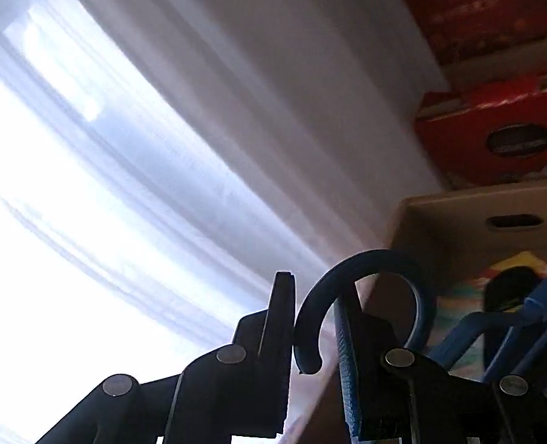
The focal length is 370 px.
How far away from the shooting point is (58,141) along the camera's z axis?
0.337 metres

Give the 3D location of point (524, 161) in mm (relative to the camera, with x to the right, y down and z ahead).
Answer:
(414, -93, 508)

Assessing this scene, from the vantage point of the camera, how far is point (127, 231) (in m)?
0.404

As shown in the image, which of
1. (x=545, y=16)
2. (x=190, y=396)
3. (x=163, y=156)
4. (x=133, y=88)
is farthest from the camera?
(x=545, y=16)

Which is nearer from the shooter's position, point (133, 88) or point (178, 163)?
point (133, 88)

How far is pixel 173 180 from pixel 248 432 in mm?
332

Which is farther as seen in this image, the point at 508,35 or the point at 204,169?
the point at 508,35

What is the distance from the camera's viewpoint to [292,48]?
0.396 m

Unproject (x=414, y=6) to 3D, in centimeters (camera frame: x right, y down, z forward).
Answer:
(22.5, -35.0, 50.0)

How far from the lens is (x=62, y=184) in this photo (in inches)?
14.13

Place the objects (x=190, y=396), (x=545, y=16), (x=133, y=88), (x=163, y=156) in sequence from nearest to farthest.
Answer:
(x=190, y=396) < (x=133, y=88) < (x=163, y=156) < (x=545, y=16)

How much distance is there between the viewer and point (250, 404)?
72 millimetres

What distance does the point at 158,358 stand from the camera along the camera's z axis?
472 mm

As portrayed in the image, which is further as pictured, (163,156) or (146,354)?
(146,354)

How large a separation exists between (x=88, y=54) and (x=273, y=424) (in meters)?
0.346

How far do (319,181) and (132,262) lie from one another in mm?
238

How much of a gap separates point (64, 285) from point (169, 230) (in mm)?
153

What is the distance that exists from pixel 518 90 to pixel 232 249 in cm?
46.2

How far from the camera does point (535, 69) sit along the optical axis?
1.423 feet

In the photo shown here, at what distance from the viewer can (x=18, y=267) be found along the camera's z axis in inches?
14.37

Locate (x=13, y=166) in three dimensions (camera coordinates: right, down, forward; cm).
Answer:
(-28.7, -5.1, 33.0)

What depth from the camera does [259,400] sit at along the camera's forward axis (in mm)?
73

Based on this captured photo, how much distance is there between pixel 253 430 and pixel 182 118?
30.7cm
